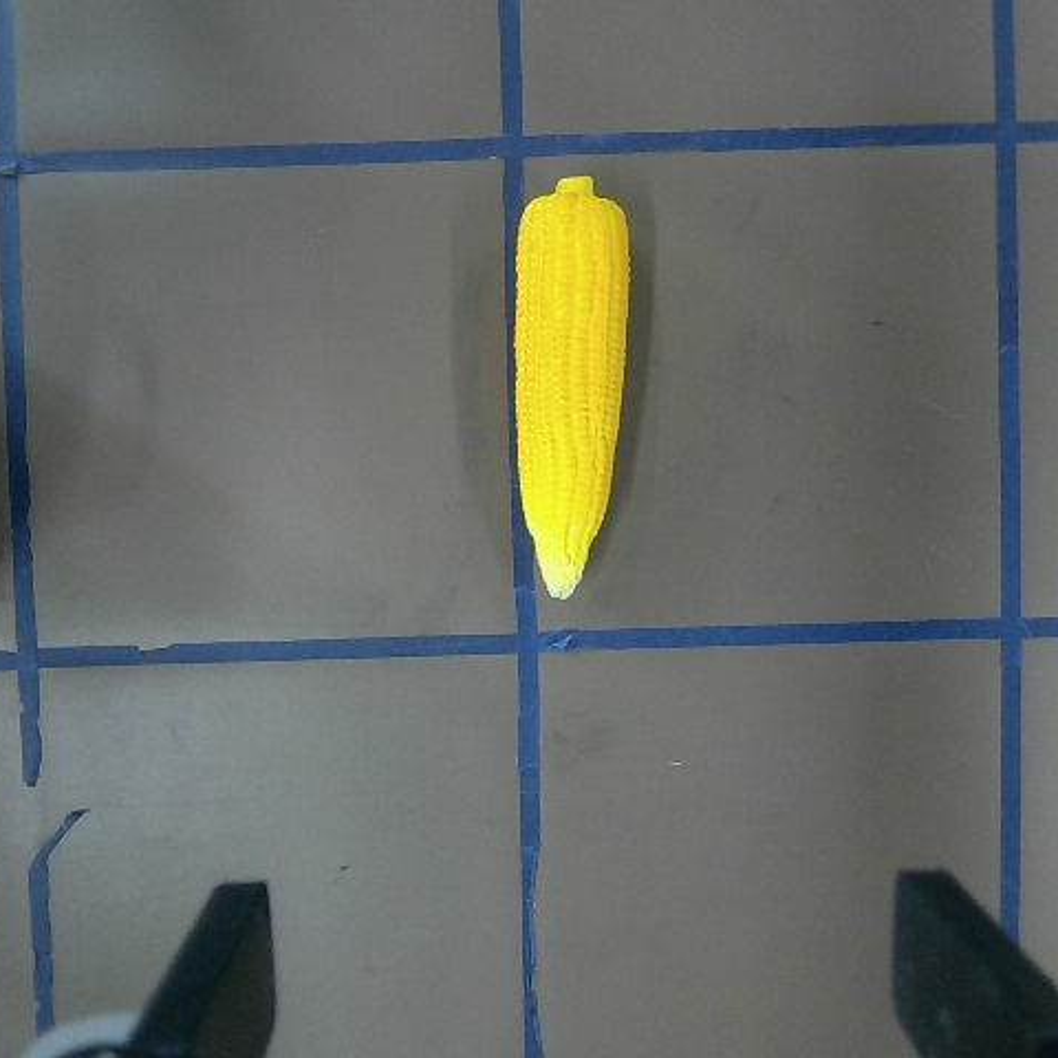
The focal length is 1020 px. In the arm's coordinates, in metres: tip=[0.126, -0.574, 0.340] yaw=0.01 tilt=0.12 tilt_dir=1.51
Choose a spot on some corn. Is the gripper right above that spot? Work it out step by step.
Corn: pixel (574, 408)
Spot straight below the gripper: (526, 660)
Error right in the image ≈ 0.021 m
Error up in the image ≈ 0.115 m
Image right, in the arm's axes = (cos(yaw), sin(yaw)) = (cos(0.01), sin(0.01)) = (1.000, 0.010)
Image up, in the arm's axes = (-sin(yaw), cos(yaw)) = (-0.010, 1.000)
Move = error right × image right + error up × image up = 0.021 × (1.000, 0.010) + 0.115 × (-0.010, 1.000) = (0.020, 0.115) m
Goal = tip + move = (0.126, -0.574) + (0.020, 0.115) = (0.146, -0.459) m
Length of the move = √(0.020² + 0.115²) = 0.117 m
Lined up (within 0.02 m)? 0.117 ≥ 0.02, so no
